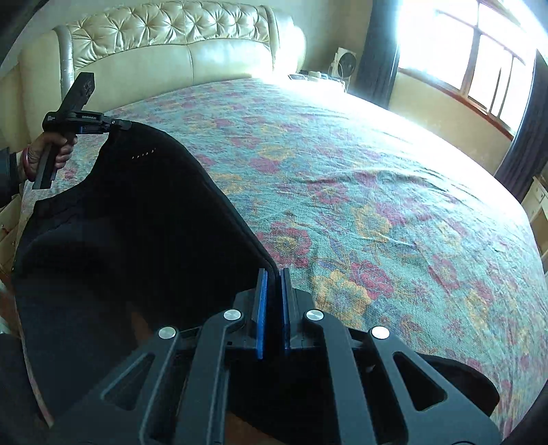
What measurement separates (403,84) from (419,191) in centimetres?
256.4

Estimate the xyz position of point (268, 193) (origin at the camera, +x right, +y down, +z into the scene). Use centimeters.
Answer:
(-1.1, -4.4, 32.7)

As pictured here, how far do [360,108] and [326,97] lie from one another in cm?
18.2

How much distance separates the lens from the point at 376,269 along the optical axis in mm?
249

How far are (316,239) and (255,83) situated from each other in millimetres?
1072

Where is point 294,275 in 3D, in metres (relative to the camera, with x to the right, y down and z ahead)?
(0.021, 0.060, 0.234)

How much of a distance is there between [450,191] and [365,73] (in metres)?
2.466

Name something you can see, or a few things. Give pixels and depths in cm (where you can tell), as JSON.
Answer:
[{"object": "bed", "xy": [376, 178], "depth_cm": 40.6}, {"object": "pants", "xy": [130, 239]}, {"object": "headboard", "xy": [164, 44]}]

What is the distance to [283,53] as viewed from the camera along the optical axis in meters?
1.146

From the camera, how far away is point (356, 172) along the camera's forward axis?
40.4 cm

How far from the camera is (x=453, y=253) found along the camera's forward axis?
0.281 m

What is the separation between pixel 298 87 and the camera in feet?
3.298

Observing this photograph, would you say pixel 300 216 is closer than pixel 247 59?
Yes

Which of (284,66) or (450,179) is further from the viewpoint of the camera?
(284,66)

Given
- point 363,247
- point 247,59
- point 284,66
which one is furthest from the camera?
point 284,66

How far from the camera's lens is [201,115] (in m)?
0.552

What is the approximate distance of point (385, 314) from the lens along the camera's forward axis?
0.204m

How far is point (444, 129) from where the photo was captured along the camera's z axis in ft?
5.860
